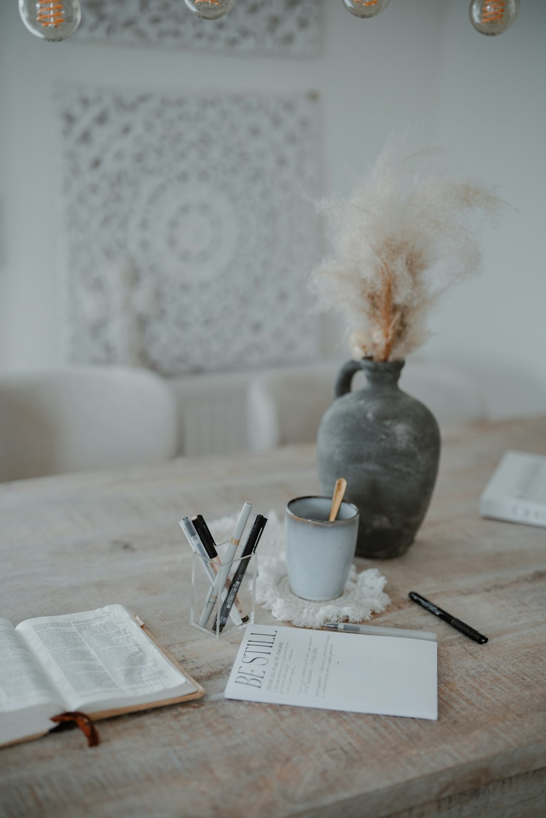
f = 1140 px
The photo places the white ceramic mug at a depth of 1178 mm.
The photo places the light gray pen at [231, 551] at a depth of 1143 mm.
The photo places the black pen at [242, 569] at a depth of 1140 mm.
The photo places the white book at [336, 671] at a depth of 1081 mm.
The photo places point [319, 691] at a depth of 1050 mm.
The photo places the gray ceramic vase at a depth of 1281 mm.
